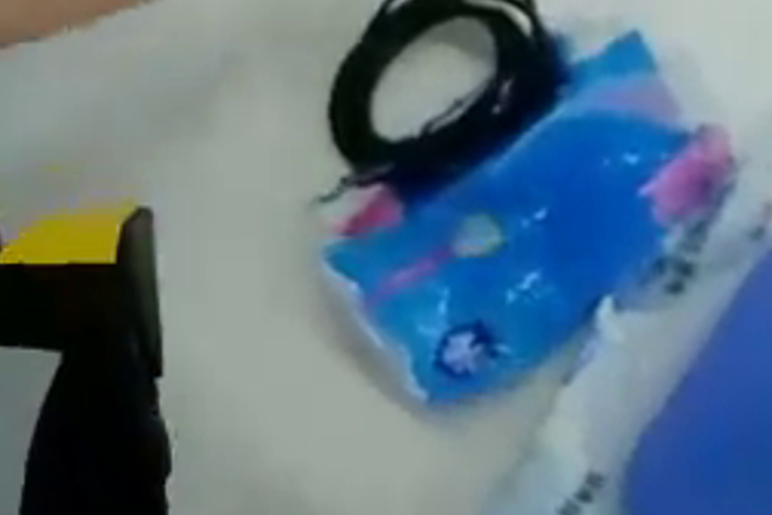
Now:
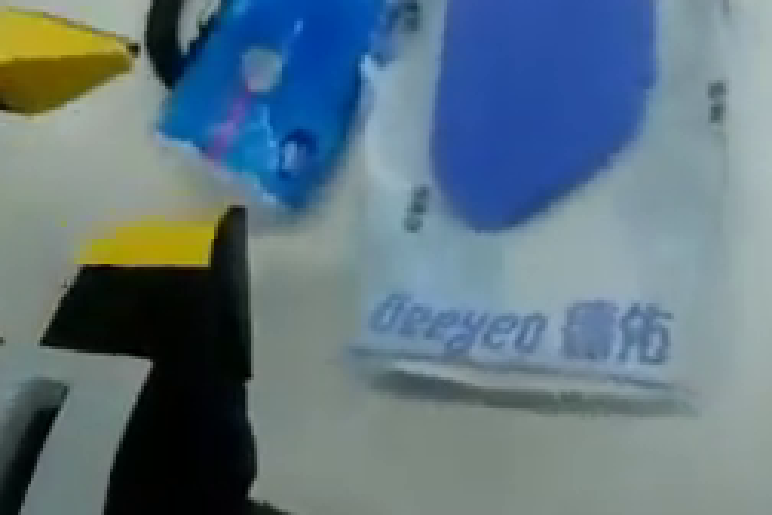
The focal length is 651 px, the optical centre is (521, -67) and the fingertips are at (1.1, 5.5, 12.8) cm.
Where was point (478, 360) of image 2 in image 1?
out of view
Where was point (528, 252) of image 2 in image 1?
out of view
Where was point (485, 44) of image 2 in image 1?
[751, 360]
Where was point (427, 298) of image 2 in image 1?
out of view
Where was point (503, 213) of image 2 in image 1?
out of view
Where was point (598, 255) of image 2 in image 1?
out of view
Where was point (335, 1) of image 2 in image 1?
[599, 209]
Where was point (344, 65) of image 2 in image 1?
[578, 292]
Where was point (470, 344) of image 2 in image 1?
out of view
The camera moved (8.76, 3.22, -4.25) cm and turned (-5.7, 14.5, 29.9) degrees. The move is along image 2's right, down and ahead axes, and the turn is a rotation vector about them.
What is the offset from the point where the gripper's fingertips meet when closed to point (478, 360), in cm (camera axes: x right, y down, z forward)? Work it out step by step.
Same point in image 1: out of view, so can't triangulate
Depth ≈ 14.4 cm
Right of the camera ≈ -1.1 cm
Down from the camera ≈ 11.2 cm
From the fingertips = (right, down, depth) − fingertips = (-1.1, 11.2, 14.4) − (1.1, 5.5, 12.8) = (-2.2, 5.7, 1.6) cm
Between the fingers? no
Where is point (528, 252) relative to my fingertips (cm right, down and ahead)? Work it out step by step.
Same point in image 1: out of view, so can't triangulate
Depth ≈ 17.3 cm
Right of the camera ≈ 0.2 cm
Down from the camera ≈ 9.3 cm
From the fingertips = (right, down, depth) − fingertips = (0.2, 9.3, 17.3) − (1.1, 5.5, 12.8) = (-0.9, 3.8, 4.5) cm
Between the fingers? no
